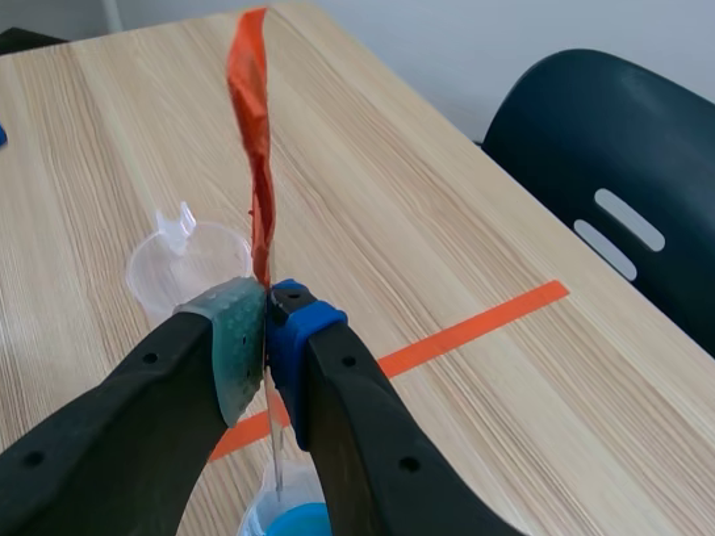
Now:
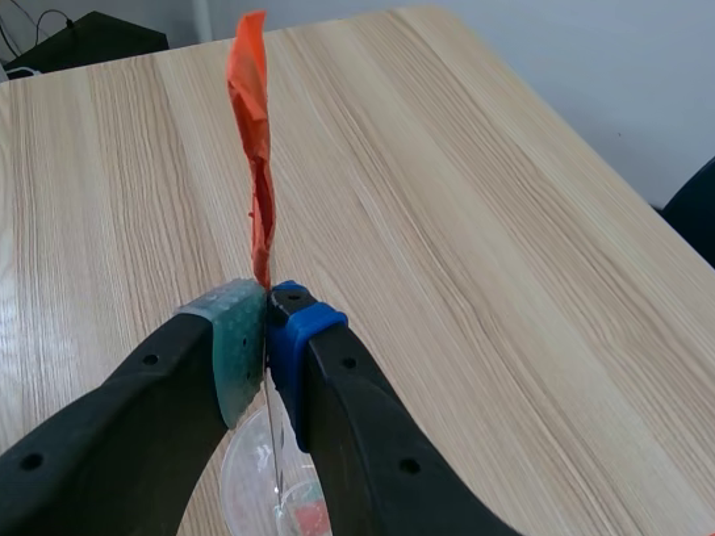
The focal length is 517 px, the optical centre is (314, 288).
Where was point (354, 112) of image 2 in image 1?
hidden
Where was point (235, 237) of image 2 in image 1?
[144, 169]
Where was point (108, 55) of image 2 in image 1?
hidden
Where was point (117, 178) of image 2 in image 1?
[46, 135]
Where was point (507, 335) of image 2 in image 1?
[348, 217]
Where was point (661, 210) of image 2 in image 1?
[482, 144]
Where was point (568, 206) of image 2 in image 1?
[398, 135]
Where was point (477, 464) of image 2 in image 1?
[323, 295]
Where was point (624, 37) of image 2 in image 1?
[455, 22]
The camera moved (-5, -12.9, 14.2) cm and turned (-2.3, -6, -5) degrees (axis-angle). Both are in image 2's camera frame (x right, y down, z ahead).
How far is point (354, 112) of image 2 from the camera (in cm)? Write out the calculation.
In image 1: hidden, so can't triangulate
Depth: about 55.8 cm
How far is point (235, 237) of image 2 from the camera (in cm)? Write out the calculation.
In image 1: (144, 169)
Lens distortion: small
With the camera's turn undone = (144, 169) rotated by (2.3, 6, 5) degrees = (212, 139)
Disparity in y = 139 - 237 = -98 px
Pixels from centre = 139 - 288 = -149 px
Depth = (focal length * move down - pixels from centre * move ahead) / disparity = (517 * (-12.9) - (-149) * 14.2) / (-98) = (-6669.3 - (-2115.8)) / (-98) = -4553.5 / (-98) = 46.5 cm
